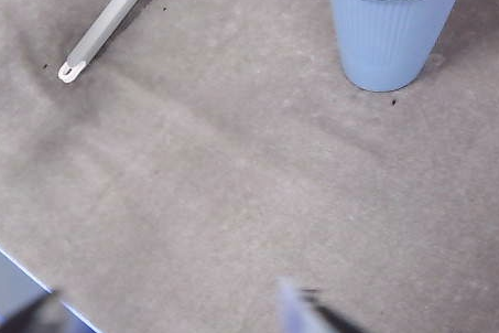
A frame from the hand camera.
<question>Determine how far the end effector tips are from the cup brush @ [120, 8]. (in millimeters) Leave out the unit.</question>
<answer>383</answer>
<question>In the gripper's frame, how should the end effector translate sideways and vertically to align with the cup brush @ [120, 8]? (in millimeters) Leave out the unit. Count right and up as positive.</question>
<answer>(-52, 74)</answer>
